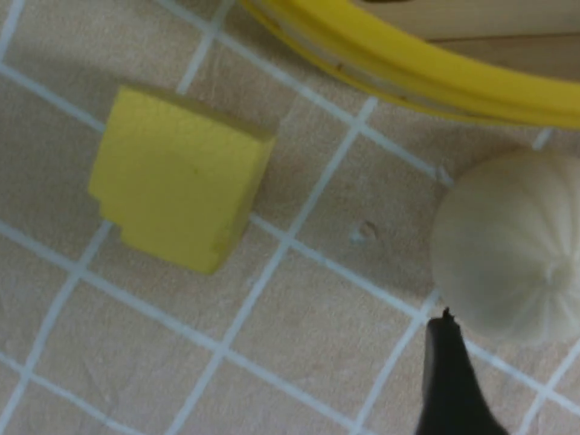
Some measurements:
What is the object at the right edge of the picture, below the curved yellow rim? An off-white, pleated bun
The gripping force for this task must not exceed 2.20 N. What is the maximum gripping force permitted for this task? 2.20 N
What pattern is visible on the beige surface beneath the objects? Pale lines cross the surface in a tile-like grid.
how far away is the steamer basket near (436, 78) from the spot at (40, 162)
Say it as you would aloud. Five inches.
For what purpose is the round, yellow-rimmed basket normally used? Steaming food
